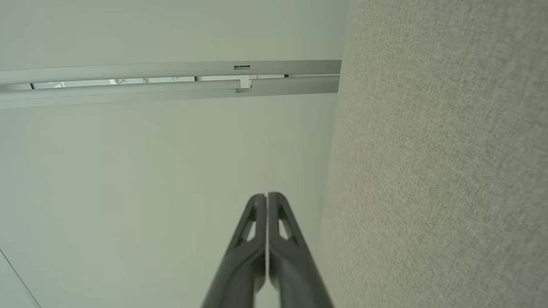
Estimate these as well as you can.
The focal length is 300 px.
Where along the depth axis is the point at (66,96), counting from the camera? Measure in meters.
0.637 m
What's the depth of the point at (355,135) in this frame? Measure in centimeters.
32.8 cm
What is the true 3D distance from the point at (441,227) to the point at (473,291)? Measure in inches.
1.6 in
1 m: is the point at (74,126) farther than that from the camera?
no
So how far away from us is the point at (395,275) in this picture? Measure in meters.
0.243 m
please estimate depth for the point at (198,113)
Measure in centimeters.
70.4 cm
